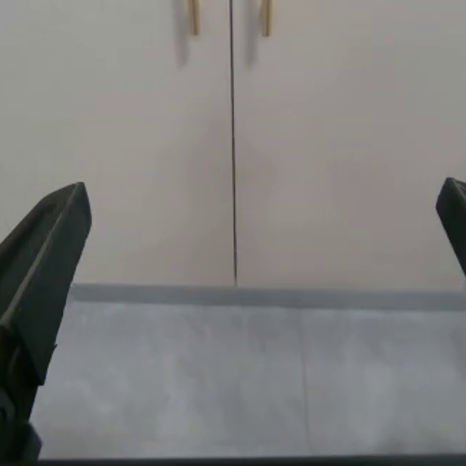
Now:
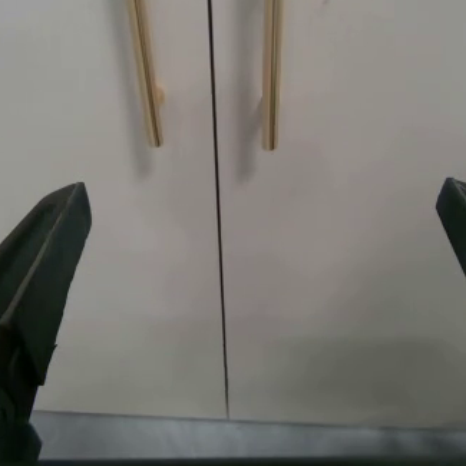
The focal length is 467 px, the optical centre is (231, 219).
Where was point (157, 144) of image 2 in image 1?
[194, 32]
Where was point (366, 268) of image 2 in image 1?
[331, 137]
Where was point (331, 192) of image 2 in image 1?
[305, 75]
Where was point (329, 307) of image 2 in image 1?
[307, 172]
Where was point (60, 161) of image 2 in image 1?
[133, 52]
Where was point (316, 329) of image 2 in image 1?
[298, 192]
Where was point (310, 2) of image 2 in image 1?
out of view
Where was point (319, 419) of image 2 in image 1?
[303, 285]
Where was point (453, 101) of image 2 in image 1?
[376, 8]
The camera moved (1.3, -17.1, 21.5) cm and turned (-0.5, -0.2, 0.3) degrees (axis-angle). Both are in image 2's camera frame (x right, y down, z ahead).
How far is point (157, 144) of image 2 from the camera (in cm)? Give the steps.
In image 1: (194, 32)
Lens distortion: small
Corrected for the turn = (194, 32) rotated by (0.5, 0.2, -0.3) degrees = (195, 27)
Parallax in y = 27 - 144 = -117 px
Pixels from centre = 27 - 219 = -192 px
Depth = (focal length × move down - pixels from centre × move ahead) / parallax = (467 × (-17.1) - (-192) × 21.5) / (-117) = (-7985.7 - (-4128)) / (-117) = -3857.7 / (-117) = 33.0 cm
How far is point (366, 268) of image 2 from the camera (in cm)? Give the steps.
In image 1: (331, 137)
Lens distortion: small
Corrected for the turn = (331, 137) rotated by (0.5, 0.2, -0.3) degrees = (332, 132)
Parallax in y = 132 - 268 = -136 px
Pixels from centre = 132 - 219 = -87 px
Depth = (focal length × move down - pixels from centre × move ahead) / parallax = (467 × (-17.1) - (-87) × 21.5) / (-136) = (-7985.7 - (-1870.5)) / (-136) = -6115.2 / (-136) = 45.0 cm
